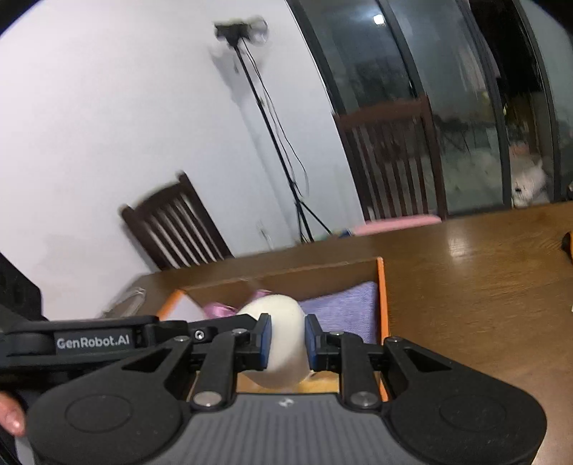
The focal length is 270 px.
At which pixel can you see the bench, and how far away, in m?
[465, 271], 0.318 m

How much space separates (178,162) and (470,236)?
1146 mm

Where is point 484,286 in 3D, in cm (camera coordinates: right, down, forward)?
(25.9, 3.7, 28.0)

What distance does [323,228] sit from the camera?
1.926m

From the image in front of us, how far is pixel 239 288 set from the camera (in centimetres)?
39.4

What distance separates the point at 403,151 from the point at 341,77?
828 mm

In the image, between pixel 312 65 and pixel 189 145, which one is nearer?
pixel 189 145

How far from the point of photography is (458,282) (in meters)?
0.309

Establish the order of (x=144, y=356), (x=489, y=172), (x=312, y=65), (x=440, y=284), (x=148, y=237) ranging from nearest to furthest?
(x=144, y=356)
(x=440, y=284)
(x=148, y=237)
(x=312, y=65)
(x=489, y=172)

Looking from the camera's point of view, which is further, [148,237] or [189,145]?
[189,145]

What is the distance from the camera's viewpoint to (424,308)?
0.300m

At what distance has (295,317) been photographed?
5.52 inches

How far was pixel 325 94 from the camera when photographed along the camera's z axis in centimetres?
145.6

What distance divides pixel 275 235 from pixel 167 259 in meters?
1.052

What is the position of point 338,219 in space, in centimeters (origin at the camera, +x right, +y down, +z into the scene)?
(36.9, -28.3, 191.0)

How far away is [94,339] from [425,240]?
46.5 cm

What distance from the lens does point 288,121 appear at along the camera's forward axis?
62.44 inches

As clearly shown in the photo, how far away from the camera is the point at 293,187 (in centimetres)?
174.3
